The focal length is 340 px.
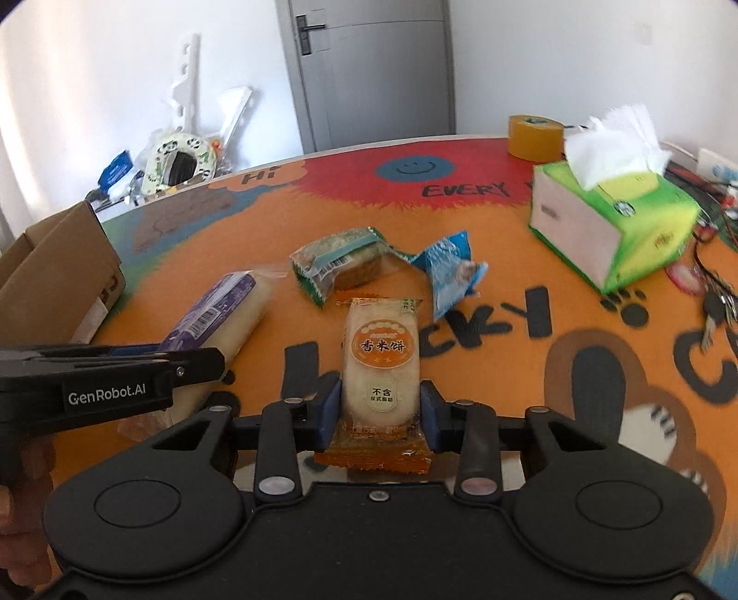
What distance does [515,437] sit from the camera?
87mm

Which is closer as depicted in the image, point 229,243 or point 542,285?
point 542,285

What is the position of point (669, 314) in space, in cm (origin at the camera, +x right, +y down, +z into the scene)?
(21.0, 0.7, 18.4)

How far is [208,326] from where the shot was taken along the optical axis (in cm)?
17.8

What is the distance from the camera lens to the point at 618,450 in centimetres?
5.9

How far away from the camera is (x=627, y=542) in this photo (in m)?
0.034

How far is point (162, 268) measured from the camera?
298 mm

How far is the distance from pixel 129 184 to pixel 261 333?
199.1 cm

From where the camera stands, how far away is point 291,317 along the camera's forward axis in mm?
224

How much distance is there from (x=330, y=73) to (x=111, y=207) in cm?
147.7

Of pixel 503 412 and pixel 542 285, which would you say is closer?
pixel 503 412

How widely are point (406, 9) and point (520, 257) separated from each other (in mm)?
1803

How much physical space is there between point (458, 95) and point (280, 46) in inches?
38.21

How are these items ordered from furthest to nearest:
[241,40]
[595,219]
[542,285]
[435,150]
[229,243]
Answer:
[241,40] > [435,150] > [229,243] > [542,285] > [595,219]

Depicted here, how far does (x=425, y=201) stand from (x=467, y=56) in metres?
1.506

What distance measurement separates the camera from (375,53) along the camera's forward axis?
143.9 cm

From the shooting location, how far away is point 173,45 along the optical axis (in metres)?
1.162

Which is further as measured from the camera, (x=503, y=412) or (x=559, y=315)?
(x=559, y=315)

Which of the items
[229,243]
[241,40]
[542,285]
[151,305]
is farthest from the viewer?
[241,40]

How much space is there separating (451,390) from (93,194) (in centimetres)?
232.9

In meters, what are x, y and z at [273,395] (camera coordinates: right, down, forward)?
(-0.059, 0.050, 0.181)

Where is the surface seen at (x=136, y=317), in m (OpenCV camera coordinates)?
(-0.210, 0.011, 0.245)

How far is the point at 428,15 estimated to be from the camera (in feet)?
4.286
